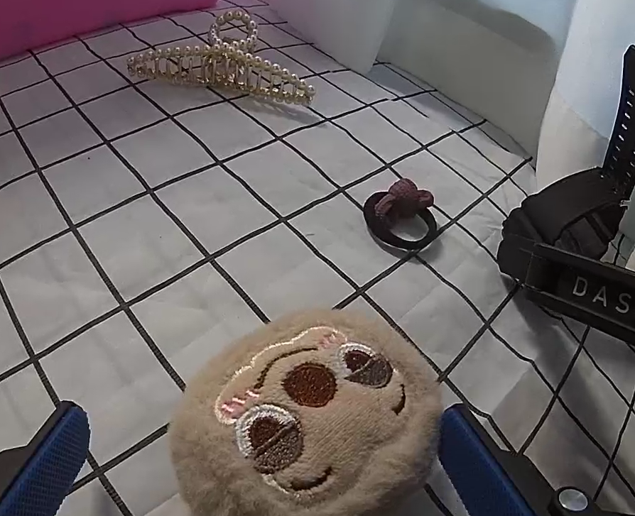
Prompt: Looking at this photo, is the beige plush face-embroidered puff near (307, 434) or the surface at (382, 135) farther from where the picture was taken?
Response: the surface at (382, 135)

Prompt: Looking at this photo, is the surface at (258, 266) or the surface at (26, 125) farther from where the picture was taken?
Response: the surface at (26, 125)

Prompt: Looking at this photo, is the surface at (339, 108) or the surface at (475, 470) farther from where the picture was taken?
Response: the surface at (339, 108)

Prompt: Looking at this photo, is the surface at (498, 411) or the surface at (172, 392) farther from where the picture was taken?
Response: the surface at (498, 411)

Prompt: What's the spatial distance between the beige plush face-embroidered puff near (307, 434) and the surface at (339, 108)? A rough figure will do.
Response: 22 cm

